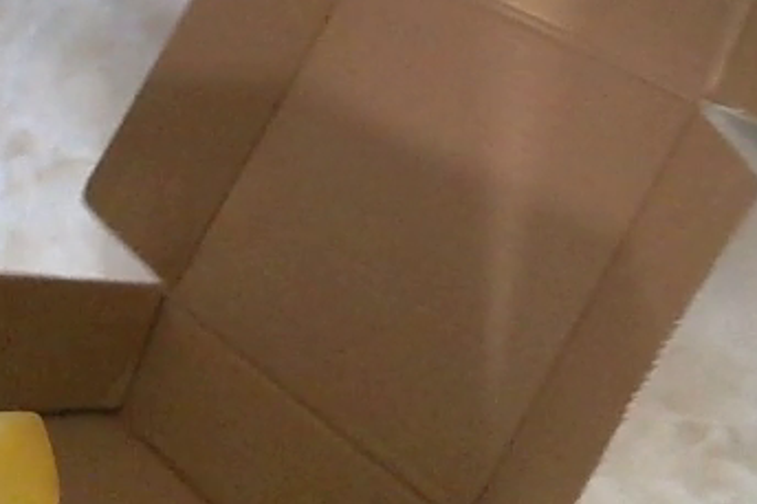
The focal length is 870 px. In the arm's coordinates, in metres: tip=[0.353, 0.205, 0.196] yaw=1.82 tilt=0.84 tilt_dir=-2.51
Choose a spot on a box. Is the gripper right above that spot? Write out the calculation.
Box: at (428, 192)
Going straight down, the gripper lands at: (677, 424)
Error right in the picture ≈ -0.078 m
Error up in the picture ≈ 0.076 m
Picture right, in the arm's axes = (cos(yaw), sin(yaw)) = (cos(1.82), sin(1.82)) = (-0.247, 0.969)
Picture up, in the arm's axes = (-sin(yaw), cos(yaw)) = (-0.969, -0.247)
Move = error right * picture right + error up * picture up = -0.078 * (-0.247, 0.969) + 0.076 * (-0.969, -0.247) = (-0.054, -0.094) m
New position = tip + move = (0.353, 0.205) + (-0.054, -0.094) = (0.299, 0.111) m
Length of the move = sqrt((-0.054)^2 + (-0.094)^2) = 0.108 m
Lined up (within 0.02 m)? 0.108 >= 0.02, so no
